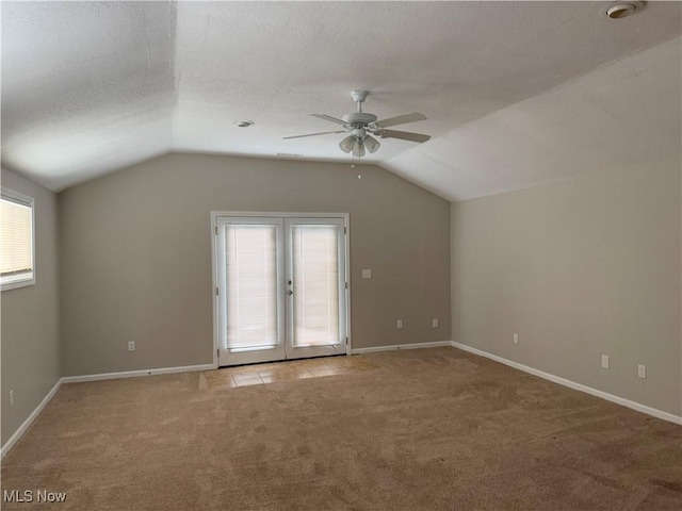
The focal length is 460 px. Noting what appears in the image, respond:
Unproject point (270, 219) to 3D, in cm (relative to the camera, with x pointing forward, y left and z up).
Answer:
(605, 94, 47)

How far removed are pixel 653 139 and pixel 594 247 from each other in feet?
4.12

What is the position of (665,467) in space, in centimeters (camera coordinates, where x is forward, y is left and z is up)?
(310, -219, -144)

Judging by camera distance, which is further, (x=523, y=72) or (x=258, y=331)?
(x=258, y=331)

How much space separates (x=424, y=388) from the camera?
490cm

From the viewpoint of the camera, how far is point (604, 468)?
3.10 metres

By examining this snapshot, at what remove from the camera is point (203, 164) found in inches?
227

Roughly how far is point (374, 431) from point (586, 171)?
3274mm

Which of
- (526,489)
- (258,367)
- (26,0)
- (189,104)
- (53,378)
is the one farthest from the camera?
(258,367)

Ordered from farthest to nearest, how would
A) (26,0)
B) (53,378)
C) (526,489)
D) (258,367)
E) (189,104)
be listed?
(258,367) > (53,378) > (189,104) > (526,489) > (26,0)

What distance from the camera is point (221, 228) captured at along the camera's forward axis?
584 cm

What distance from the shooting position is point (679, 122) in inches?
133

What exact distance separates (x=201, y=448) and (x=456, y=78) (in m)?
3.33

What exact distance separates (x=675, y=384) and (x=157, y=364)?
5349mm

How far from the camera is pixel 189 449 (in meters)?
3.48

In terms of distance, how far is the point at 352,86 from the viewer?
11.0 feet

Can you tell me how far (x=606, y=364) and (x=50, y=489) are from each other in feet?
15.5

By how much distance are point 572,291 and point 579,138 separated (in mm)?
1664

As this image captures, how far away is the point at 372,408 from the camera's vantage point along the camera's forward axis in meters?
4.33

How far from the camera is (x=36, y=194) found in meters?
4.38

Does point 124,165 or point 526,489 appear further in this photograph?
point 124,165

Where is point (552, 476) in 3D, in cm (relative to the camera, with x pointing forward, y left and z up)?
(303, -140, -146)
